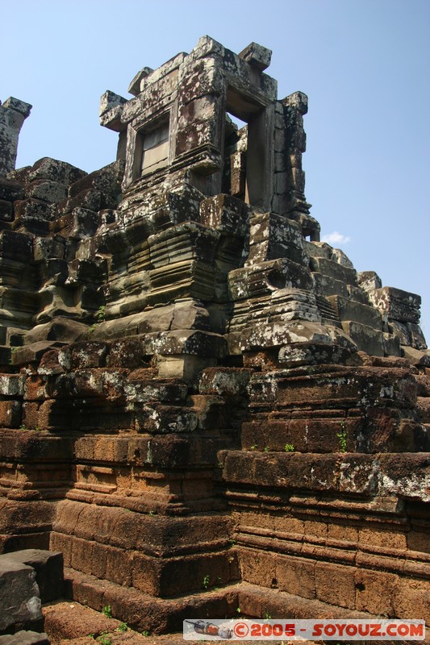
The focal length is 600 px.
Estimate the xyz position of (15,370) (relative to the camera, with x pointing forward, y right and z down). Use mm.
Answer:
(8305, -2780, 670)

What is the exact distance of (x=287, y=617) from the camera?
188 inches

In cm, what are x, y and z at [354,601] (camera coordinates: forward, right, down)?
(459, 108, 215)

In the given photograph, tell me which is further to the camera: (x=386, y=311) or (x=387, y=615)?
(x=386, y=311)

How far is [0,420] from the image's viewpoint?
7844mm

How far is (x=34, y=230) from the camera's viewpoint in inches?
391

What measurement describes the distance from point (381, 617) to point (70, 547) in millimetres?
3325

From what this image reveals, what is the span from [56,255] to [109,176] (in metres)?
1.89

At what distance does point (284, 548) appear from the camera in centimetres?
521

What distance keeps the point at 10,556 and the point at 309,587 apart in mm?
2652

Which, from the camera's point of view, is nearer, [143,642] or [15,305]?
[143,642]

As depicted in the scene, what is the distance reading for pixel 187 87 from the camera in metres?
8.62

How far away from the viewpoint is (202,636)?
474 cm

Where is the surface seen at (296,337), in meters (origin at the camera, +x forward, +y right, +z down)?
(5.83, 0.80, 0.15)

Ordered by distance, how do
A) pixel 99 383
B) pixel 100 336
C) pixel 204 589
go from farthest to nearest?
pixel 100 336
pixel 99 383
pixel 204 589

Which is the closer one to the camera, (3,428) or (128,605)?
(128,605)

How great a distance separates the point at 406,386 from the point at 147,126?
20.4 ft

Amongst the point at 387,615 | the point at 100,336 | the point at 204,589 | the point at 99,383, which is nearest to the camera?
the point at 387,615

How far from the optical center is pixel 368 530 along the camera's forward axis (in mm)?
4715

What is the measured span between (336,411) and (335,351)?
718 millimetres

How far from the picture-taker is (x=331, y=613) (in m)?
4.56

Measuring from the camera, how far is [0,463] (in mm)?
7371

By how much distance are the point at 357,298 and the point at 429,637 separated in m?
5.39
